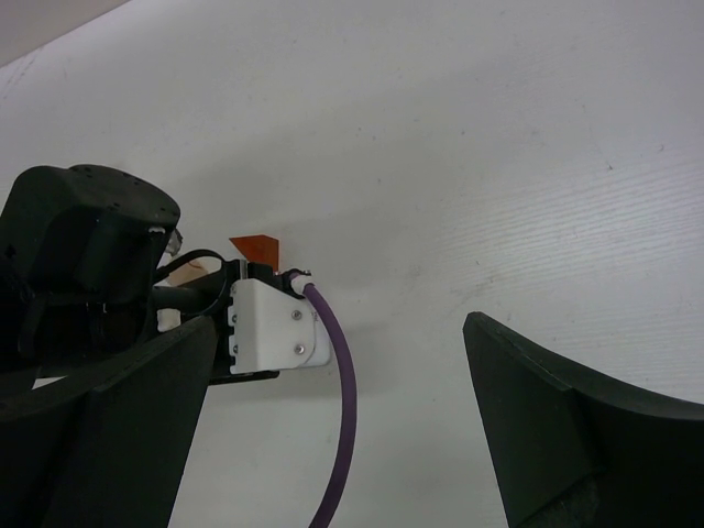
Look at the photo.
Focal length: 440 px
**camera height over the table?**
It's 38.3 cm up.

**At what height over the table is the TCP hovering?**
I'd estimate 24.4 cm.

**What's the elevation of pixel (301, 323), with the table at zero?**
It's 15.1 cm up.

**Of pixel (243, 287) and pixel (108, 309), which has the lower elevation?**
It's pixel (243, 287).

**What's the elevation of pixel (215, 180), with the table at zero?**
Its height is 0.0 cm.

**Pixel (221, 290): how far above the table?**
It's 14.2 cm up.

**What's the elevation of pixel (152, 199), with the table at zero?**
It's 21.7 cm up.

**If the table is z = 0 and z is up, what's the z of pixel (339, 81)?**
It's 0.0 cm up.

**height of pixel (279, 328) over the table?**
It's 15.8 cm up.

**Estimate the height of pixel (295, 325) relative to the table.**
It's 15.2 cm up.

